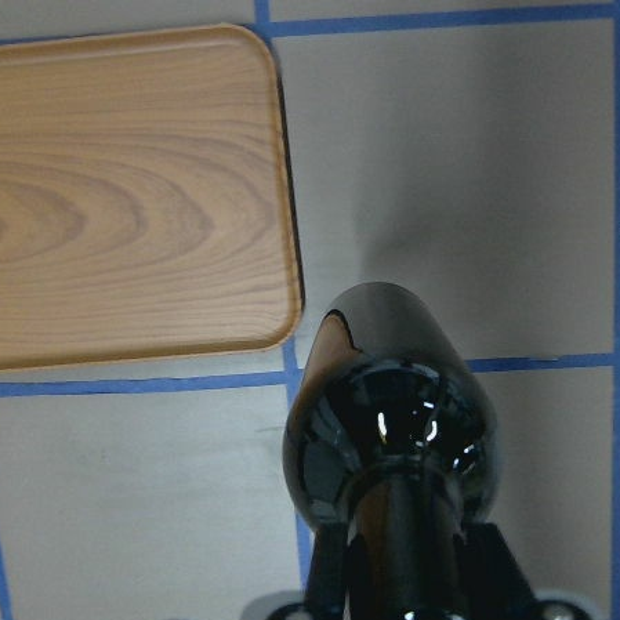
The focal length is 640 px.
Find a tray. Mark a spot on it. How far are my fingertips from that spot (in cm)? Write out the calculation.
Where the fingertips would meet: pixel (406, 562), depth: about 16.0 cm
Tray: pixel (102, 207), depth: about 45.1 cm
Forward = object depth - fingertip depth = 45.1 - 16.0 = 29.1 cm
Right of the fingertips: about -19.3 cm
Down from the fingertips: about -14.5 cm
Distance = sqrt(forward^2 + right^2 + down^2) = sqrt(29.1^2 + (-19.3)^2 + (-14.5)^2) = 37.8 cm
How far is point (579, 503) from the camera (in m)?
0.490
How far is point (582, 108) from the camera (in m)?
0.441
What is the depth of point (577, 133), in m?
0.444
